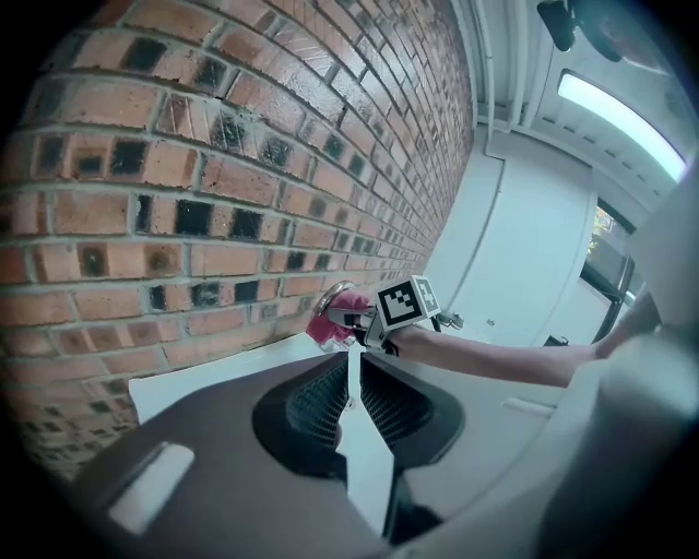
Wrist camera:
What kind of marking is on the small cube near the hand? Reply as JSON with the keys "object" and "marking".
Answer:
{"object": "cube", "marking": "black and white square fiducial pattern"}
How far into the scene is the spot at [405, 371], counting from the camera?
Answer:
~0.079 m
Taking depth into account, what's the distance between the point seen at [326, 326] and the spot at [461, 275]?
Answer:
~1.473 m
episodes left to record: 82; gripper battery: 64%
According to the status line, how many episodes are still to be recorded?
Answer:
82 episodes
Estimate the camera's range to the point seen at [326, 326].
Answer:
~0.338 m
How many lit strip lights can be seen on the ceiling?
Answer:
Just one
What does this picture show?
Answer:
A fisheye view from a gripper with dark ridged fingers shows a person's outstretched arm with a marker-bearing device and something pink at the hand, beside a brick wall in a room with pale walls.
